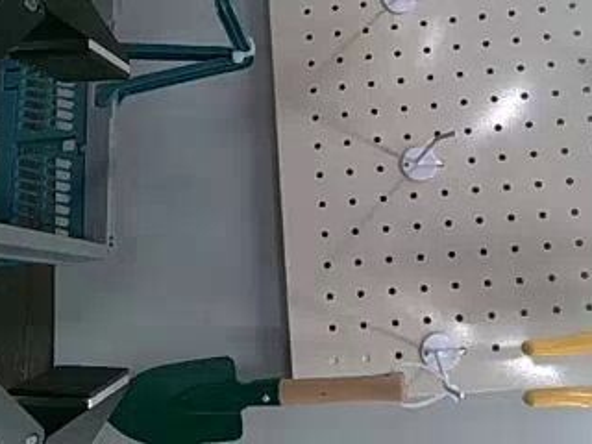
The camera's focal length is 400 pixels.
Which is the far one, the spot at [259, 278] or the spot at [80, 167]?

The spot at [259, 278].

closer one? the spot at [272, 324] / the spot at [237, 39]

The spot at [237, 39].

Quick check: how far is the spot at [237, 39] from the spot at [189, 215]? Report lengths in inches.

8.1 inches.

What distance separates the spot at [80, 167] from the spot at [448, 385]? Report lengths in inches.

12.1 inches.

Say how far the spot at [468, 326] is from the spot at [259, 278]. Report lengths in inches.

8.0 inches.

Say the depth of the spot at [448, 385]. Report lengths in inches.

10.6 inches.

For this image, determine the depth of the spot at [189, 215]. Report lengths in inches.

16.9 inches.

